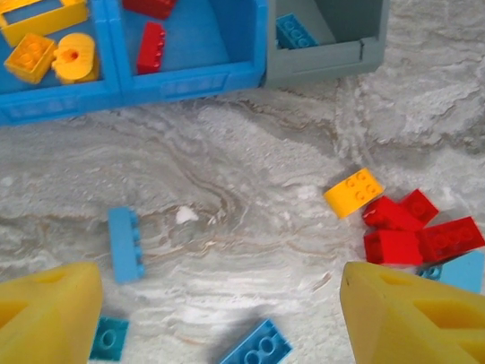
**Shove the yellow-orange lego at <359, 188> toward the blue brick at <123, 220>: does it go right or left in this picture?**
left

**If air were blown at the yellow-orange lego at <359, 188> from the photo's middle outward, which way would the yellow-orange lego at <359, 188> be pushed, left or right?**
right

